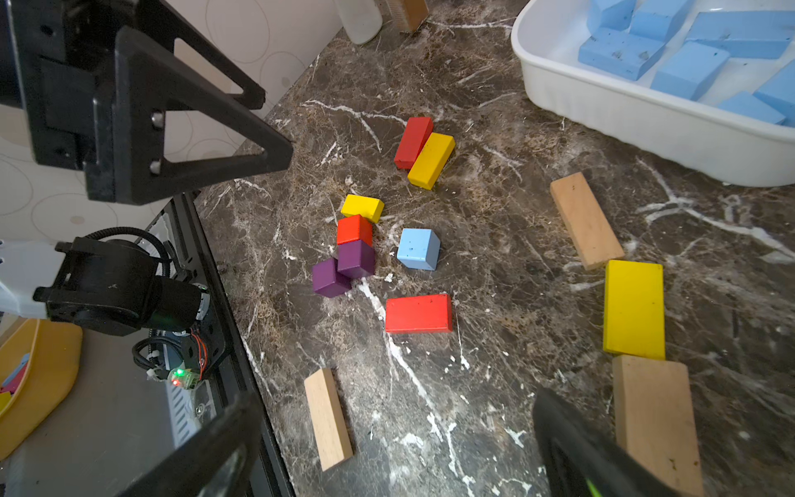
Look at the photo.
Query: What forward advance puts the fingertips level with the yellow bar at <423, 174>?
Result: 245 millimeters
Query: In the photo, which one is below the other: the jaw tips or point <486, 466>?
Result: point <486, 466>
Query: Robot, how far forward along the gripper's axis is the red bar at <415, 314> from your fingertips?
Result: 138 millimeters
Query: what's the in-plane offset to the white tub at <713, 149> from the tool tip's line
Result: right: 208 millimeters, then up: 60 millimeters
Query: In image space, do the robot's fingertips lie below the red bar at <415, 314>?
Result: yes
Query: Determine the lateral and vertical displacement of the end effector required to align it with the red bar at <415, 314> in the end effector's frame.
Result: right: 16 millimeters, then down: 76 millimeters
